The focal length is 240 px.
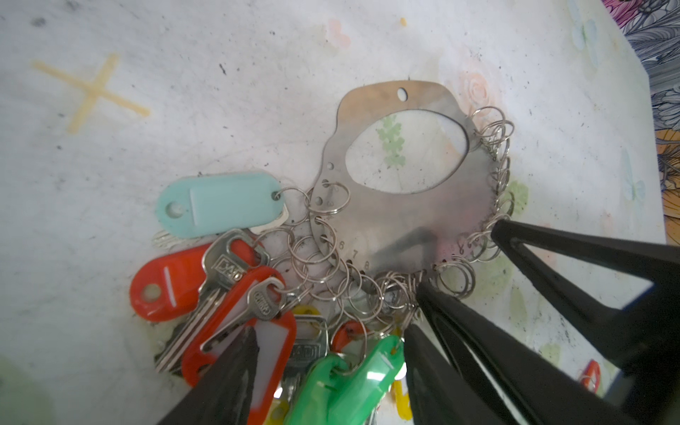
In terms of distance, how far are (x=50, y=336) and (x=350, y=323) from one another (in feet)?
0.363

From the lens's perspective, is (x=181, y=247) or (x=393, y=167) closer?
(x=181, y=247)

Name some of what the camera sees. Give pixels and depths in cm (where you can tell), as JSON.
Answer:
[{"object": "white label", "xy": [268, 353], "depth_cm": 10.0}, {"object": "keyring", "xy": [415, 217]}, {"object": "table", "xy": [184, 110], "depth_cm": 10.0}]

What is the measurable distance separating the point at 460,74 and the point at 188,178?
8.20 inches

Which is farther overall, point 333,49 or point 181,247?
point 333,49

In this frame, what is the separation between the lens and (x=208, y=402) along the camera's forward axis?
0.206 feet

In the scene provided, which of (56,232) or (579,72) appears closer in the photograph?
(56,232)

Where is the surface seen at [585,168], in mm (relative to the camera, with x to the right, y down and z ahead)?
(314, -42, 294)

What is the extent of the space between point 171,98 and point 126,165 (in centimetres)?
3.0

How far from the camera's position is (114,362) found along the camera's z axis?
82mm

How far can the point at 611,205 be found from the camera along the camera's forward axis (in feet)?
1.055

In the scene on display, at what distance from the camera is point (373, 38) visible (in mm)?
153

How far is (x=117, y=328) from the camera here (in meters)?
0.084

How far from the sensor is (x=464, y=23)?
0.202 meters

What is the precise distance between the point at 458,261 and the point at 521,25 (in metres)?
0.256

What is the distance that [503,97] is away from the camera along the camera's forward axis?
220mm

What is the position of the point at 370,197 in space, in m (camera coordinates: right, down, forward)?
(0.023, -0.004, 0.139)

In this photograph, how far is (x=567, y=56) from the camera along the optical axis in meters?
0.303
